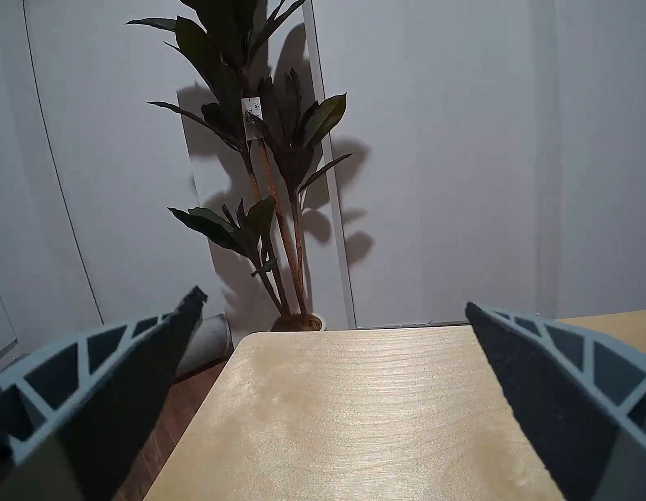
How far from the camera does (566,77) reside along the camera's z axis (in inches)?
44.20

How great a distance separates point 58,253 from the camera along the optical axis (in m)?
1.758

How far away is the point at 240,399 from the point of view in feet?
1.263

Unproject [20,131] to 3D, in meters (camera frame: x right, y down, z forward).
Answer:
(-1.294, -0.479, 1.523)

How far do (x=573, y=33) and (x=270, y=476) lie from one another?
4.628 feet

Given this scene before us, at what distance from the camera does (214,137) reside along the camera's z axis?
1381 millimetres

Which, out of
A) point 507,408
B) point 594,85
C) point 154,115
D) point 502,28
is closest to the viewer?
point 507,408

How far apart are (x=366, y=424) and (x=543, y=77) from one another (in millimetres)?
1374

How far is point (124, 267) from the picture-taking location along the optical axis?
6.188 feet

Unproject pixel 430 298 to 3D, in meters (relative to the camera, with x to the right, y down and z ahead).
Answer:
(0.460, 0.214, 1.710)

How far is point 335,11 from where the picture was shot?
132.3cm

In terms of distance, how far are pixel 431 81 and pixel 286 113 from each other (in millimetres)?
567

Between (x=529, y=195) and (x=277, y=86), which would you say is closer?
(x=277, y=86)

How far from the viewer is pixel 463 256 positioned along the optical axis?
1613 mm

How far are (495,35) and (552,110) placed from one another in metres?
0.344

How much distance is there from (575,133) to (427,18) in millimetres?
652

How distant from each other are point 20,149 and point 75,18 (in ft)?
1.967

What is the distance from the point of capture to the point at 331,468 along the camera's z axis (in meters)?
0.299

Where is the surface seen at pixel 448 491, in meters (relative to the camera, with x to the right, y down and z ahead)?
(0.084, 0.166, 0.263)

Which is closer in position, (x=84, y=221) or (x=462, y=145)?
(x=462, y=145)

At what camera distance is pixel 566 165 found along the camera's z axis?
1232mm

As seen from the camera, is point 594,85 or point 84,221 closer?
point 594,85

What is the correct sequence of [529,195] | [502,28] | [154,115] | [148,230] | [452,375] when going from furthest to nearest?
[148,230], [154,115], [529,195], [502,28], [452,375]
